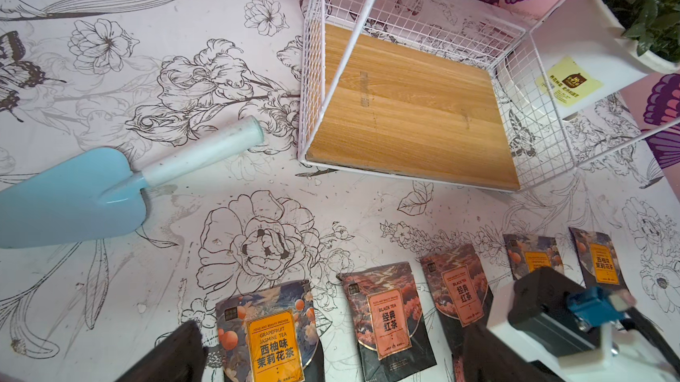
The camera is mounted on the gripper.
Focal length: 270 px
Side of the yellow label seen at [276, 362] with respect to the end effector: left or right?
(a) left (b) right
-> a
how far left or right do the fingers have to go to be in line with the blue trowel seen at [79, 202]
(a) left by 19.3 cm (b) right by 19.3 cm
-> a
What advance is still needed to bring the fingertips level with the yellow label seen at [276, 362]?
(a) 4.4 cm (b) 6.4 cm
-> b
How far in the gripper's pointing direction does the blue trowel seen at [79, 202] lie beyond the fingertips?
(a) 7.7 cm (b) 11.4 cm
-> b
